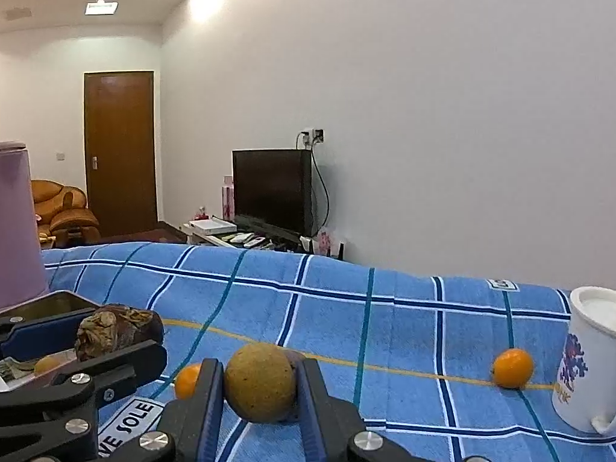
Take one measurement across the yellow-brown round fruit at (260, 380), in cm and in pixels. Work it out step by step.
Actual size ~ 2.6 cm
Edges: (260, 342), (260, 423)
Apparent size = 423 - 342 = 81 px
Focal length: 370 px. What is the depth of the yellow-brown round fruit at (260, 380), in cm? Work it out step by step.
Depth = focal length * actual size / apparent size = 370 * 2.6 / 81 = 11.9 cm
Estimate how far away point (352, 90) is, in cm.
154.7
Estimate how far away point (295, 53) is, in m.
1.83
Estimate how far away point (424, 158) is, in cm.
130.1
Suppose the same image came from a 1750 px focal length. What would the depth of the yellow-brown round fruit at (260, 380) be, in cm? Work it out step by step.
Depth = focal length * actual size / apparent size = 1750 * 2.6 / 81 = 56.2 cm
